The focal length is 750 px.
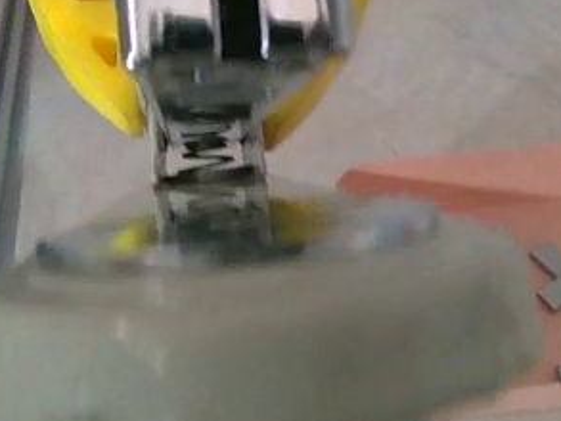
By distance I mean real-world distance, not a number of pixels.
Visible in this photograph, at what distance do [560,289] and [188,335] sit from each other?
1.217 ft

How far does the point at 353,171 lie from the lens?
409mm

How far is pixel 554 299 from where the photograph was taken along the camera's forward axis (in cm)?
39.1

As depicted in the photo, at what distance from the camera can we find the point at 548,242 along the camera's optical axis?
414mm

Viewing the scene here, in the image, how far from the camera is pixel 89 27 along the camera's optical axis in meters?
0.139

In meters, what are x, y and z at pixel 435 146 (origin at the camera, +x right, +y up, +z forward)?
(0.096, 0.040, 0.463)

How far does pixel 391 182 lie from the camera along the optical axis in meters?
0.414

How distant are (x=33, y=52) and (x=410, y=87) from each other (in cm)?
27.3

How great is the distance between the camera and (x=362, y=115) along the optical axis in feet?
1.579

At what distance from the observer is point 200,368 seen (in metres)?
0.056

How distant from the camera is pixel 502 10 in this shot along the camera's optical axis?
1.747 ft

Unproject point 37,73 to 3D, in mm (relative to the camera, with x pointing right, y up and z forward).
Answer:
(-171, 97, 527)

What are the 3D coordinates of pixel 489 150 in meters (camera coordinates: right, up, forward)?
(0.128, 0.037, 0.456)

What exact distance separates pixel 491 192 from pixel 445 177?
0.029 meters

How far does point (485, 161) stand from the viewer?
0.420m
